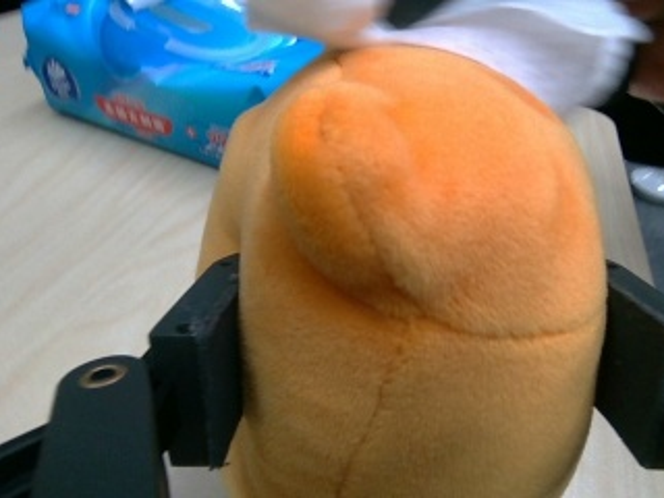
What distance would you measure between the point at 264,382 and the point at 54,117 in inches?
13.32

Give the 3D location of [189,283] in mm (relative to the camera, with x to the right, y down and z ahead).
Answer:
(-67, 16, 220)

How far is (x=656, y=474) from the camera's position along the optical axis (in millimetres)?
154

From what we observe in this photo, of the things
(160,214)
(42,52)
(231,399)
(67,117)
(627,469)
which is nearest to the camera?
(231,399)

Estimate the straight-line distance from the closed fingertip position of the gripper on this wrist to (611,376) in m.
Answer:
0.05

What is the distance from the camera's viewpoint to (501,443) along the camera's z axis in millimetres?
62

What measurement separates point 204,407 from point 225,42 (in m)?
0.27

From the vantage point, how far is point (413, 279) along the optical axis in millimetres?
57

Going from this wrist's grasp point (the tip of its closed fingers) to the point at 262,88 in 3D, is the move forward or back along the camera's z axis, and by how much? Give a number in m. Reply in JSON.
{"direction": "forward", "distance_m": 0.125}

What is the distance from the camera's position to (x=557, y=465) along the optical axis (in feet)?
0.22

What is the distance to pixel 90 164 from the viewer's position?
29.0cm

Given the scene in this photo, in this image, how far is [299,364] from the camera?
66 millimetres

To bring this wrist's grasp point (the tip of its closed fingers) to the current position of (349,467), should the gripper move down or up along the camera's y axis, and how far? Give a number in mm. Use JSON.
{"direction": "down", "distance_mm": 24}

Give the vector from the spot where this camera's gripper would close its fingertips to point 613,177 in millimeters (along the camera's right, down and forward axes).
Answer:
(175, -57, 183)

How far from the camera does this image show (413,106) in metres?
0.06

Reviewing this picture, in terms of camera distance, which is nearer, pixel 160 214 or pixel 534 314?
pixel 534 314

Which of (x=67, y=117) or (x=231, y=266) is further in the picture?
(x=67, y=117)

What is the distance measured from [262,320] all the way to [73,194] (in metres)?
0.24

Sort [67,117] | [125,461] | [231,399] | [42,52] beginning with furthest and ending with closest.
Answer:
[67,117] > [42,52] > [231,399] > [125,461]

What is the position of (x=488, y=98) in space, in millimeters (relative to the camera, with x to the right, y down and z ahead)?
(22, -21, 62)

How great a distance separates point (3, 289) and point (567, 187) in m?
0.24

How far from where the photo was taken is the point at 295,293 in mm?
66

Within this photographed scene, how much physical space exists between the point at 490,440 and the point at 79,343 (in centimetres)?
18.4

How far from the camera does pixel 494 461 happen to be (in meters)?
0.06

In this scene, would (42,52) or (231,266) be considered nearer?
(231,266)

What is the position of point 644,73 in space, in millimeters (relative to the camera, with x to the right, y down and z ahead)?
(128, -72, 172)

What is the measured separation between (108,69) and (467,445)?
293mm
